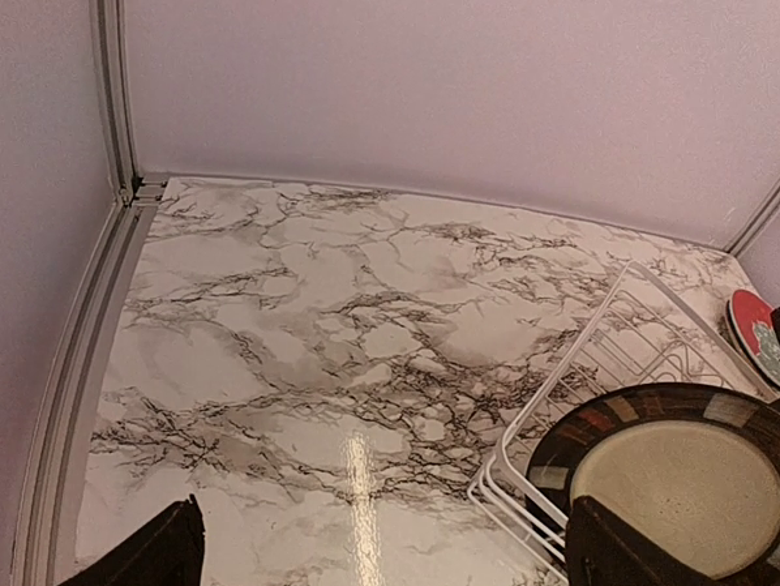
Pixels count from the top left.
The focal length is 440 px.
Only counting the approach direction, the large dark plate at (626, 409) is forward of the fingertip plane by 12.0 cm.
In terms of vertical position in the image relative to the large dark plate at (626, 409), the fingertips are further down.
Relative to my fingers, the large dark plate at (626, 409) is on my right.
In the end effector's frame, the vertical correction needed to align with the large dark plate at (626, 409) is 6.8 cm down.
